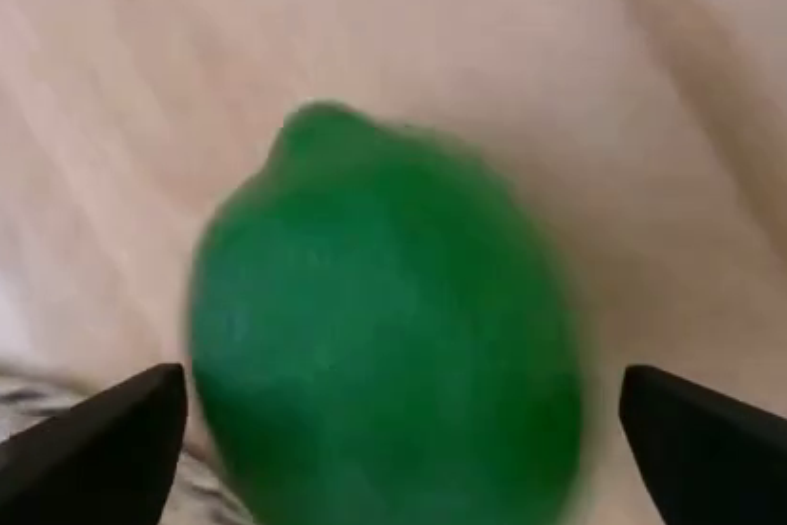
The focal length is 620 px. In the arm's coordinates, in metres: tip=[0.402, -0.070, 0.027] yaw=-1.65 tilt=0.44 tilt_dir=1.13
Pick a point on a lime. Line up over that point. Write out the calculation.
Lime: at (383, 352)
Going straight down, the gripper lands at: (405, 400)
Error right in the picture ≈ 0.004 m
Error up in the picture ≈ 0.014 m
Picture right, in the arm's axes = (cos(yaw), sin(yaw)) = (cos(-1.65), sin(-1.65)) = (-0.079, -0.997)
Picture up, in the arm's axes = (-sin(yaw), cos(yaw)) = (0.997, -0.079)
Move = error right × picture right + error up × picture up = 0.004 × (-0.079, -0.997) + 0.014 × (0.997, -0.079) = (0.014, -0.005) m
Target = tip + move = (0.402, -0.070) + (0.014, -0.005) = (0.416, -0.075) m
Distance to move = √(0.014² + (-0.005)²) = 0.015 m
Lined up already (within 0.02 m)? 0.015 < 0.02, so yes
